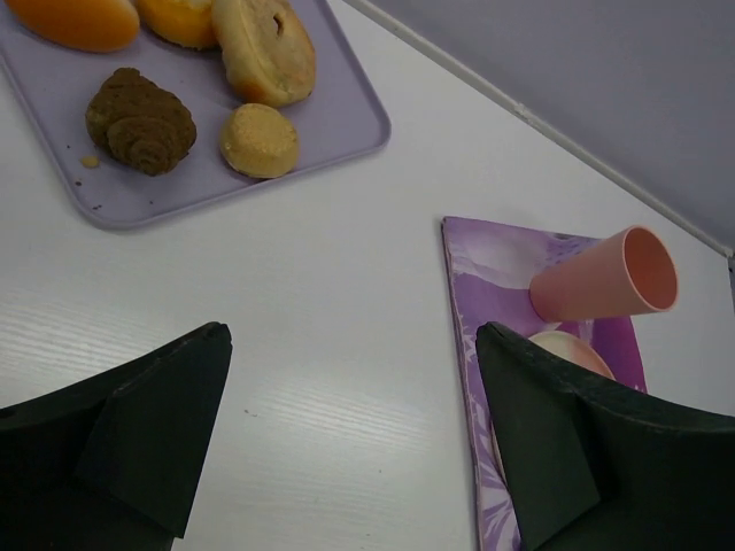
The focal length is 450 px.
What's the sideways correction so the jaws line up with the lavender tray at pixel 340,115?
Left 2.4 cm
Fingertips to the pale bagel at pixel 264,52, what's the distance?
30.4 cm
Exercise: find the lateral displacement from the fingertips to the bread at pixel 140,121.
Left 14.9 cm
how much further forward from the fingertips to the orange cup at pixel 603,276
18.9 cm
How far do I need to slide sideways to line up with the orange cup at pixel 603,276?
Right 22.8 cm
Would a 70 cm advance of the TCP along its approach vector fall short of the lavender tray at pixel 340,115? Return a boolean.
False
